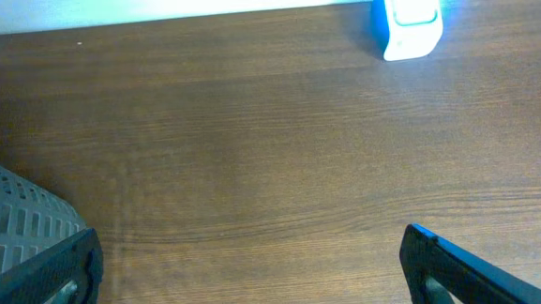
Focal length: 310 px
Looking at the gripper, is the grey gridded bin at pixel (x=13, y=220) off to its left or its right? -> left
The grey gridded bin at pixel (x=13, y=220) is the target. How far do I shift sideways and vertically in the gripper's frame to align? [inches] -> left by 9.0 inches and down by 5.0 inches
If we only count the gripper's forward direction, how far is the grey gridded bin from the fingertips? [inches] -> 6.0 inches
